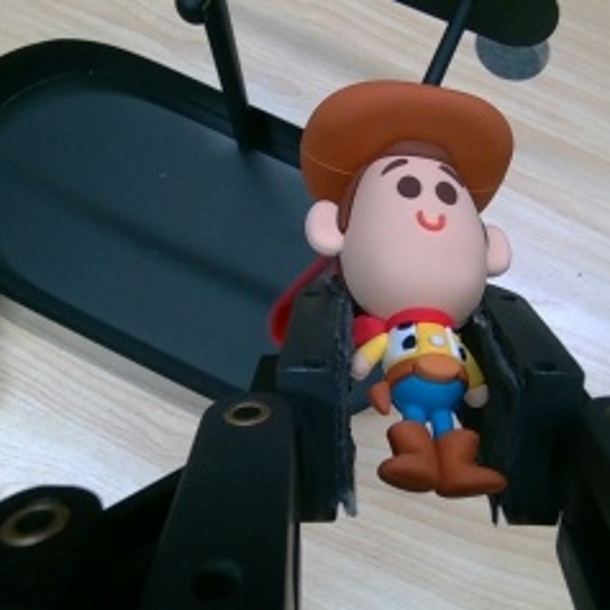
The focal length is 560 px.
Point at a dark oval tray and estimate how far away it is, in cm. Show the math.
Pixel: (106, 211)
Edges: (60, 322), (184, 75)
Apparent size = √((184 − 60)² + (322 − 75)²) = 276 px
True size ≈ 15.8 cm
Distance = focal length × true size ÷ apparent size = 560 × 15.8 ÷ 276 = 32.1 cm
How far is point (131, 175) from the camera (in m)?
0.329
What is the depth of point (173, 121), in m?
0.337
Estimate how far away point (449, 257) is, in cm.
9.4
